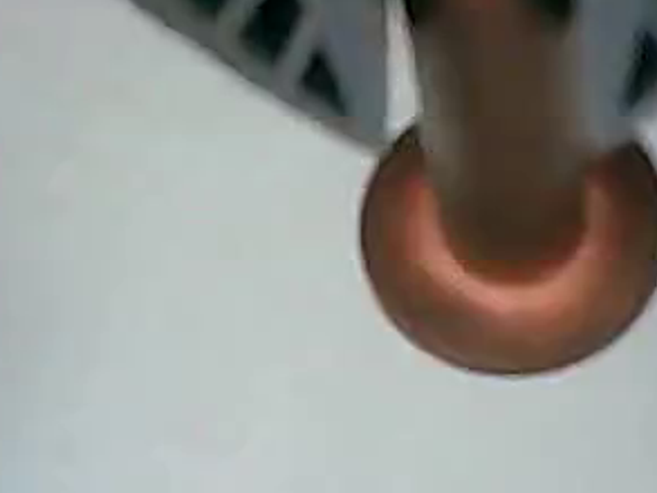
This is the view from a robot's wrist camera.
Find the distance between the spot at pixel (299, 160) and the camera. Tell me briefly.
Roughly 29.4 cm from the viewpoint.
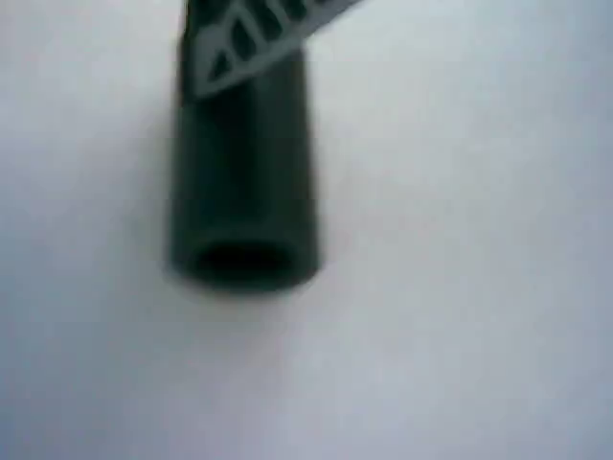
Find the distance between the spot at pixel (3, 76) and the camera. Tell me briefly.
Roughly 12.7 cm from the viewpoint.
